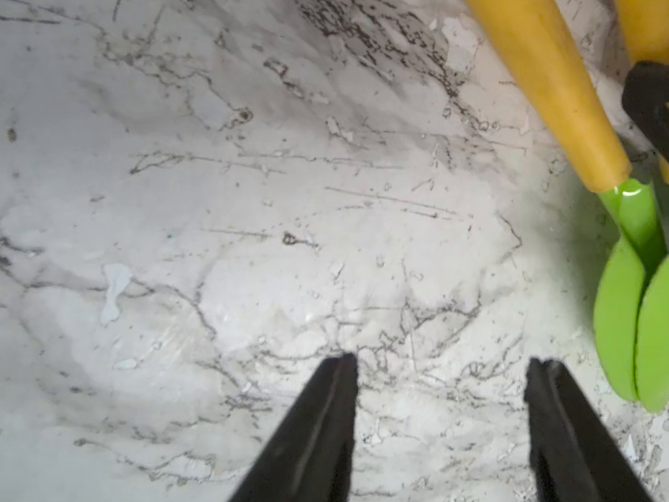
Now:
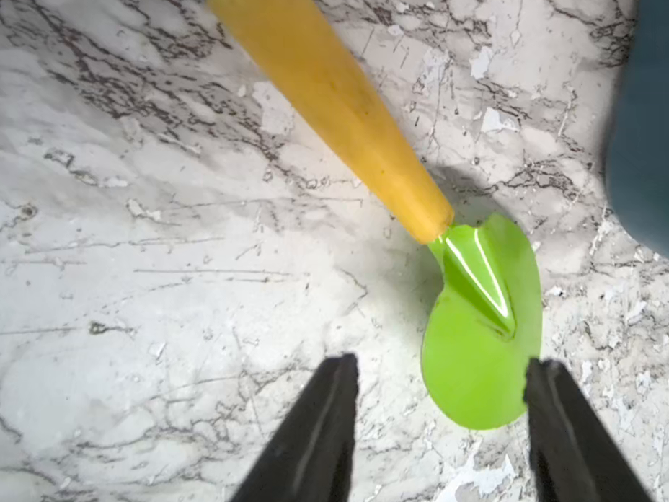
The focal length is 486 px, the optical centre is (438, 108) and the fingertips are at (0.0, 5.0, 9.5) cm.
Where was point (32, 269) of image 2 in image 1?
[242, 172]
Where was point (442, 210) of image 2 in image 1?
[621, 160]
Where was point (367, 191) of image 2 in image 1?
[533, 139]
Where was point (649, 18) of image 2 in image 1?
out of view
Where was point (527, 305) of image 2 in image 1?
out of view
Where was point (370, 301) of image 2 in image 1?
[523, 253]
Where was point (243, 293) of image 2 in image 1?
[414, 226]
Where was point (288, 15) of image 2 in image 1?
out of view
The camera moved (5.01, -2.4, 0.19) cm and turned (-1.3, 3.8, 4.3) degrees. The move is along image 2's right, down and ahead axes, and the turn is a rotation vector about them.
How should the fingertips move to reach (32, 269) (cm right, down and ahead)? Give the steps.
Same point in image 1: (242, 172)
Lens distortion: small
Corrected for the turn = (242, 172) rotated by (1.3, -3.8, -4.3) degrees = (209, 179)
Shift in x = 209 - 32 = 177 px
Pixels from centre = 209 - 438 = -229 px
Depth = (focal length * move right - pixels from centre * move ahead) / shift = (486 * 5.01 - (-229) * 0.19) / 177 = (2434.86 - (-43.51)) / 177 = 2478.37 / 177 = 14.0 cm
Right of the camera ≈ -11.8 cm
Down from the camera ≈ 4.4 cm
From the fingertips = (right, down, depth) - fingertips = (-11.8, 4.4, 14.0) - (0.0, 5.0, 9.5) = (-11.8, -0.6, 4.5) cm
Between the fingers? no
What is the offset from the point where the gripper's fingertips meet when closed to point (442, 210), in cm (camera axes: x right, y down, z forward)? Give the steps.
Same point in image 1: (621, 160)
Lens distortion: small
Corrected for the turn = (621, 160) rotated by (1.3, -3.8, -4.3) degrees = (588, 136)
Shift in x = 588 - 442 = 146 px
Pixels from centre = 588 - 438 = 150 px
Depth = (focal length * move right - pixels from centre * move ahead) / shift = (486 * 5.01 - 150 * 0.19) / 146 = (2434.86 - 28.5) / 146 = 2406.36 / 146 = 16.5 cm
Right of the camera ≈ 0.1 cm
Down from the camera ≈ 3.2 cm
From the fingertips = (right, down, depth) - fingertips = (0.1, 3.2, 16.5) - (0.0, 5.0, 9.5) = (0.1, -1.8, 7.0) cm
Between the fingers? no
